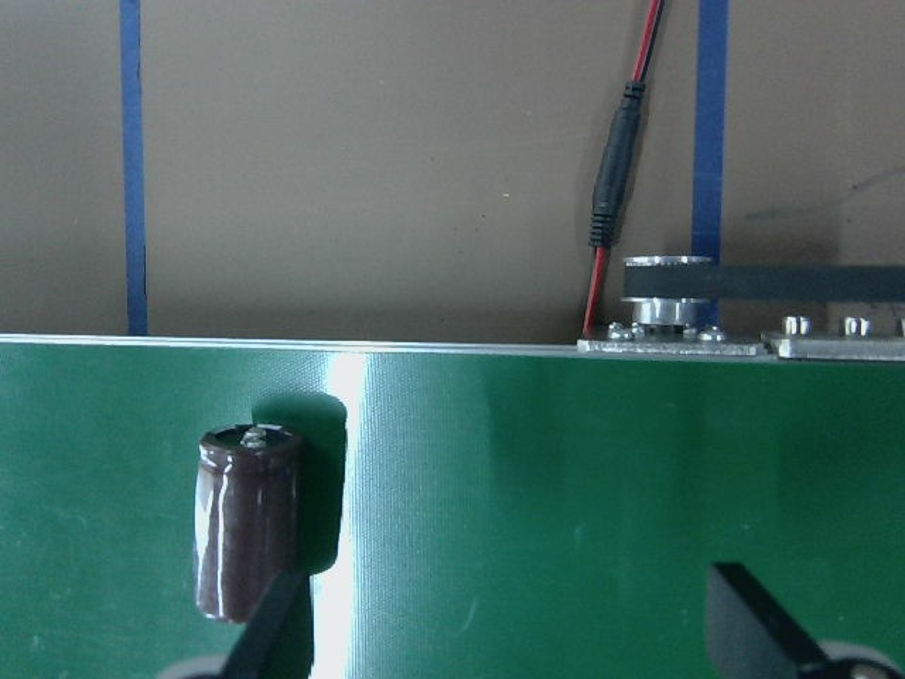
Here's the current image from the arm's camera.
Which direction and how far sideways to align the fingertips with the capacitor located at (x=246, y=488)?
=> Left 7.4 centimetres.
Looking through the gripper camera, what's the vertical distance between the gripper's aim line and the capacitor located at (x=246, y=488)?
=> Up 1.1 centimetres.
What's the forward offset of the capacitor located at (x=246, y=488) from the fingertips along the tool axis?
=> 3.6 centimetres.
